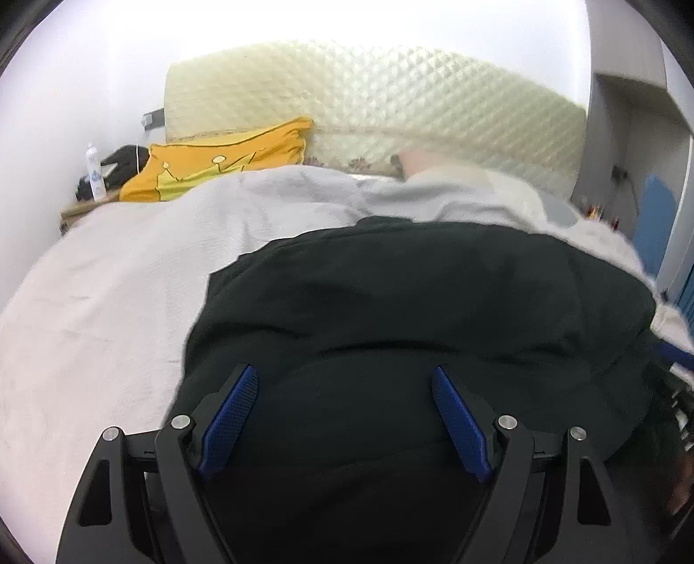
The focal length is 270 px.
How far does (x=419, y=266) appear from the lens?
0.425 ft

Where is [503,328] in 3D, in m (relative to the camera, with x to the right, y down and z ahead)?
(0.077, 0.022, 0.116)

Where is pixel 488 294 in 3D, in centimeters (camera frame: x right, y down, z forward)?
(6.9, 0.6, 11.9)

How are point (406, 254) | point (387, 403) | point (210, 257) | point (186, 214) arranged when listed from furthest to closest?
point (186, 214), point (210, 257), point (406, 254), point (387, 403)

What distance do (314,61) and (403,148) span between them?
1.466 ft

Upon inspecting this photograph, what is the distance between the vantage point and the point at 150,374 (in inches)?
7.77

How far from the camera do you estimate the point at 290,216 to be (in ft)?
1.311

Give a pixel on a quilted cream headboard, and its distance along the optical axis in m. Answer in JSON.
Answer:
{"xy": [372, 107], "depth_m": 0.789}

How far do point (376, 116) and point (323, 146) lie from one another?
0.214 meters

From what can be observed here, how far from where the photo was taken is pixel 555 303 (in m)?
0.115

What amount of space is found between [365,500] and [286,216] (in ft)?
1.265

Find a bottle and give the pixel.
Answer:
[95, 174]

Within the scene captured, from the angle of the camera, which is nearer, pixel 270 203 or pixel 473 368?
pixel 473 368

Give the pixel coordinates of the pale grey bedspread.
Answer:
(107, 306)

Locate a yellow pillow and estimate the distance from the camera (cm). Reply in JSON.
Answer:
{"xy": [217, 160], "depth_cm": 70.9}

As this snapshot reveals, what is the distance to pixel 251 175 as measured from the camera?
45.4 cm

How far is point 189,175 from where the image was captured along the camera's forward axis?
63.6 cm

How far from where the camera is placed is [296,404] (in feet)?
0.335

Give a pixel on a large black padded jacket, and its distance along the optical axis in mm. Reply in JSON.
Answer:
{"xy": [416, 297], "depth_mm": 124}

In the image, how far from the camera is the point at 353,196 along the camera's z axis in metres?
0.418

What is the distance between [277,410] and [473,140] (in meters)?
1.032

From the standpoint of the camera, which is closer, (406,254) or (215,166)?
(406,254)
